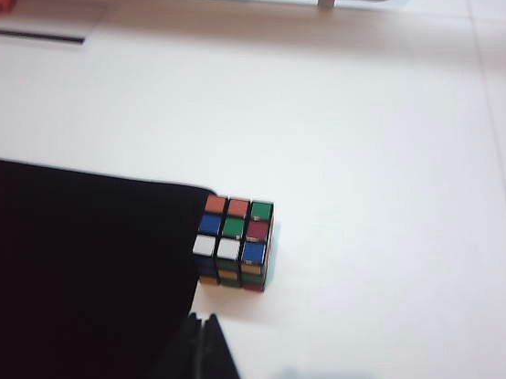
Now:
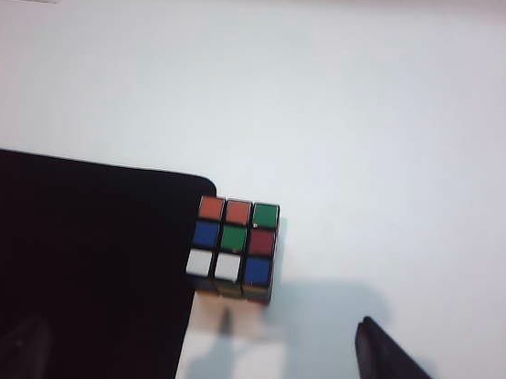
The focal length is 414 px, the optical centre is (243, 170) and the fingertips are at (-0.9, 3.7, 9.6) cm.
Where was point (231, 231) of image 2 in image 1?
[232, 221]
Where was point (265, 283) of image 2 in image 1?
[260, 262]
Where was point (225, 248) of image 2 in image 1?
[226, 234]
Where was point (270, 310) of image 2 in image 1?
[264, 297]
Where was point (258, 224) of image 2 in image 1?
[255, 216]
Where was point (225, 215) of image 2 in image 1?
[227, 209]
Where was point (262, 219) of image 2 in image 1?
[258, 213]
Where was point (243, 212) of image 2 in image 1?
[242, 207]
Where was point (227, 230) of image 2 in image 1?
[229, 221]
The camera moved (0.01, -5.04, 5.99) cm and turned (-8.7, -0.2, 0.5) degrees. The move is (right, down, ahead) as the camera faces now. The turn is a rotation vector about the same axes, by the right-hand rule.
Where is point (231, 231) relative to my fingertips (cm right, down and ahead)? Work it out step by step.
In image 1: (232, 221)
Lens distortion: small
Without the rotation = (232, 221) rotated by (8.7, 0.2, -0.5) degrees = (234, 158)
Parallax in y = 158 − 231 = -73 px
Pixels from centre = 158 − 170 = -12 px
Depth = (focal length × move down − pixels from centre × move ahead) ÷ parallax = (414 × (-5.04) − (-12) × 5.99) ÷ (-73) = (-2086.56 − (-71.88)) ÷ (-73) = -2014.68 ÷ (-73) = 27.6 cm
Right of the camera = (x − centre x) × depth ÷ focal length = (231 − 243) × 27.6 ÷ 414 = -0.8 cm
Down from the camera = (y − centre y) × depth ÷ focal length = (231 − 170) × 27.6 ÷ 414 = 4.1 cm
From the fingertips = (right, down, depth) − fingertips = (-0.8, 4.1, 27.6) − (-0.9, 3.7, 9.6) = (0.1, 0.4, 18.0) cm
If I closed now, would that point be between the fingertips? no
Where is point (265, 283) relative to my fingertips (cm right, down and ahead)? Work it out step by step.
In image 1: (260, 262)
Lens distortion: small
Without the rotation = (260, 262) rotated by (8.7, 0.2, -0.5) degrees = (262, 198)
Parallax in y = 198 − 283 = -85 px
Pixels from centre = 198 − 170 = 28 px
Depth = (focal length × move down − pixels from centre × move ahead) ÷ parallax = (414 × (-5.04) − 28 × 5.99) ÷ (-85) = (-2086.56 − 167.72) ÷ (-85) = -2254.28 ÷ (-85) = 26.5 cm
Right of the camera = (x − centre x) × depth ÷ focal length = (265 − 243) × 26.5 ÷ 414 = 1.4 cm
Down from the camera = (y − centre y) × depth ÷ focal length = (283 − 170) × 26.5 ÷ 414 = 7.2 cm
From the fingertips = (right, down, depth) − fingertips = (1.4, 7.2, 26.5) − (-0.9, 3.7, 9.6) = (2.3, 3.5, 16.9) cm
If I closed now, would that point be between the fingertips? no
